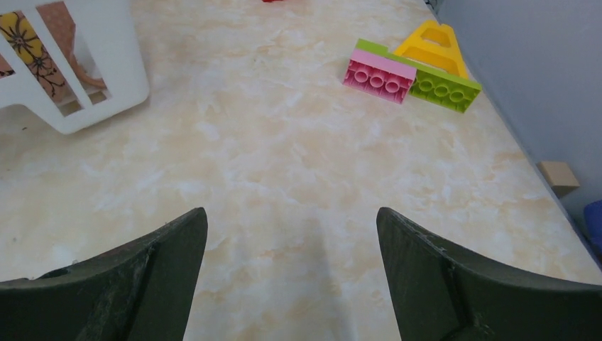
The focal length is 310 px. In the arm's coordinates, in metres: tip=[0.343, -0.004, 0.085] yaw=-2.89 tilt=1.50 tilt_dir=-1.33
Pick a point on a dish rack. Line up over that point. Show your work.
Dish rack: at (74, 74)
Where the gripper would land: (283, 266)
Error right in the image ≈ -0.146 m
Error up in the image ≈ 0.099 m
Image right, in the arm's axes = (cos(yaw), sin(yaw)) = (cos(-2.89), sin(-2.89)) = (-0.969, -0.249)
Image up, in the arm's axes = (-sin(yaw), cos(yaw)) = (0.249, -0.969)
Move = error right * image right + error up * image up = -0.146 * (-0.969, -0.249) + 0.099 * (0.249, -0.969) = (0.166, -0.060) m
Goal = tip + move = (0.343, -0.004) + (0.166, -0.060) = (0.509, -0.064) m
Length of the move = sqrt(0.166^2 + (-0.060)^2) = 0.177 m
Lined up already (within 0.02 m)? 0.177 >= 0.02, so no
